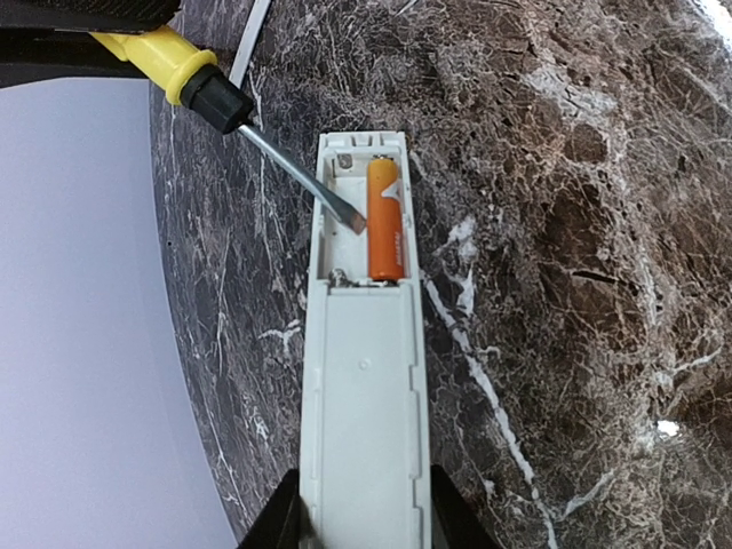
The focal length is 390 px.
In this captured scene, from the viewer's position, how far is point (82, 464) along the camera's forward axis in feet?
1.393

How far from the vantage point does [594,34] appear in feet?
0.362

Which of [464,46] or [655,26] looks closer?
[655,26]

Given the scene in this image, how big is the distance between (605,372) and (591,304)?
0.087ft

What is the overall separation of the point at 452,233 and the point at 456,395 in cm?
7.7

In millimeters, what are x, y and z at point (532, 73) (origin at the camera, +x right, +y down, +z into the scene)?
(71, -82, 134)

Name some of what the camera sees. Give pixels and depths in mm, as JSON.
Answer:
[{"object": "battery", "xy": [386, 219], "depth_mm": 109}]

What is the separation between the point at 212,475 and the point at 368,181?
22.05 inches

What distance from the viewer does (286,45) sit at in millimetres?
260

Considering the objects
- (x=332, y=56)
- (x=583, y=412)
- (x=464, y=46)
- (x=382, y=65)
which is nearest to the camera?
(x=583, y=412)

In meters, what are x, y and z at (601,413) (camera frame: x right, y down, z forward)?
(0.095, 0.053, 0.126)

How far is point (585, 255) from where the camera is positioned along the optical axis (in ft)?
0.423

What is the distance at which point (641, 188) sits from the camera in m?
0.110

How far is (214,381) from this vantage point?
0.433m

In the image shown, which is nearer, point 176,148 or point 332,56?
point 332,56

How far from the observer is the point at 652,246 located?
0.357ft

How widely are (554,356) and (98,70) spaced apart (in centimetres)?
19.4

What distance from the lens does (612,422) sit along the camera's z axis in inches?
4.81
